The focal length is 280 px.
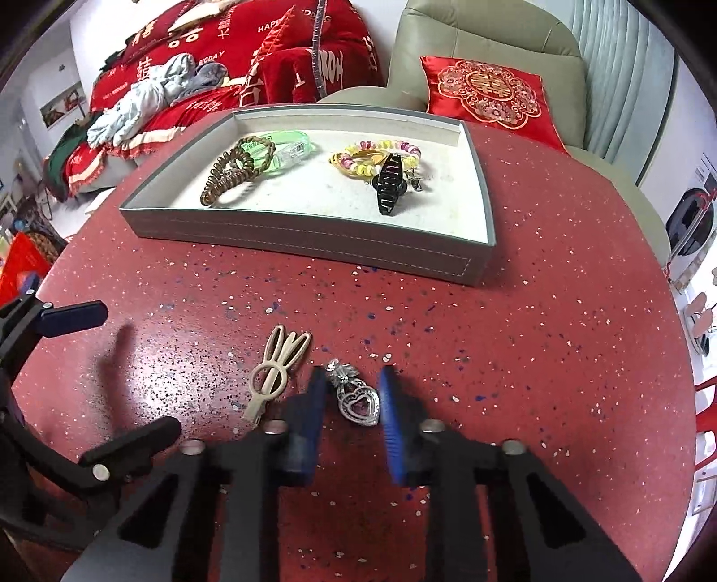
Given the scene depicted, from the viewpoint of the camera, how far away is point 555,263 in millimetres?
172

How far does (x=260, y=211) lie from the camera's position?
145 mm

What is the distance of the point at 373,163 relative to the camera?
210mm

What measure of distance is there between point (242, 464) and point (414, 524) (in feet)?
0.28

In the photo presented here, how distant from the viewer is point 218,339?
143 millimetres

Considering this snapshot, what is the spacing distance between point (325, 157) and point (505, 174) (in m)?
0.19

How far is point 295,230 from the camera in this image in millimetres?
153

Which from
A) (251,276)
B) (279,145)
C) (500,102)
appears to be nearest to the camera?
(251,276)

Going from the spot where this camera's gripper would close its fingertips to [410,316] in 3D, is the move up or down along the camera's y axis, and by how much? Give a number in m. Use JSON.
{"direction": "up", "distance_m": 0.031}

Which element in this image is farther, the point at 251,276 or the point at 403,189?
the point at 403,189

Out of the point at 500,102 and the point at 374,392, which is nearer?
the point at 374,392

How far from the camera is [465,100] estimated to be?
1.680 ft

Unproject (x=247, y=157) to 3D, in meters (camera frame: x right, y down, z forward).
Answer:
(-0.092, -0.131, 0.207)

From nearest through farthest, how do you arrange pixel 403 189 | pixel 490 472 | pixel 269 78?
pixel 490 472, pixel 403 189, pixel 269 78

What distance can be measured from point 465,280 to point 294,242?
10.6 cm

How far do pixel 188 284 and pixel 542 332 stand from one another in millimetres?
233

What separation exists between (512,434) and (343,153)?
238 millimetres

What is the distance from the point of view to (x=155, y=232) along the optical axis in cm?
18.3

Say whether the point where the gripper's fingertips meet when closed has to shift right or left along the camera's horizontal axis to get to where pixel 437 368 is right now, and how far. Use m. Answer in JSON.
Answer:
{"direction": "right", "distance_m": 0.043}

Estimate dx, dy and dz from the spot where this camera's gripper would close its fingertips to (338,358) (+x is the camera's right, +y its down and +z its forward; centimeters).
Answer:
(-0.7, -1.0, 0.8)

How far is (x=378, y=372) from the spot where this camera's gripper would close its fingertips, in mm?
13

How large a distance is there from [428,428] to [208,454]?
6.8cm

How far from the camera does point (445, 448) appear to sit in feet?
0.22

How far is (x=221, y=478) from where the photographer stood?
0.06m

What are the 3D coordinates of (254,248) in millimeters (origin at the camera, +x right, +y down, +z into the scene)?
(-66, -39, 177)

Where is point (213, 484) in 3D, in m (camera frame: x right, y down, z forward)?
(-0.040, 0.052, 0.060)

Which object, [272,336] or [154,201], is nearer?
[272,336]
